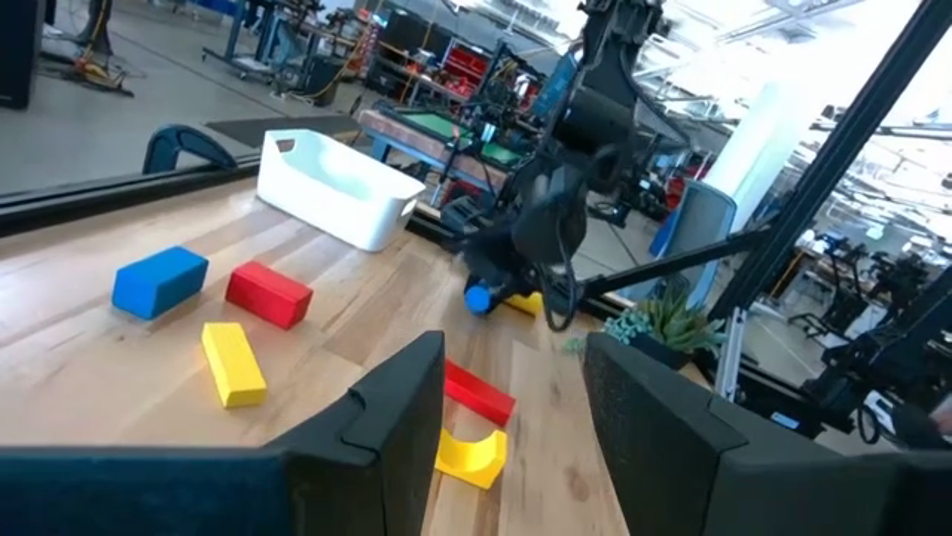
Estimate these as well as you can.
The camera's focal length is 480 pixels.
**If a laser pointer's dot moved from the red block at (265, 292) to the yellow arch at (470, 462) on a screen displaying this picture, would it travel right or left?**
right

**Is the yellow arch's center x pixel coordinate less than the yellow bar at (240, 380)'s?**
no

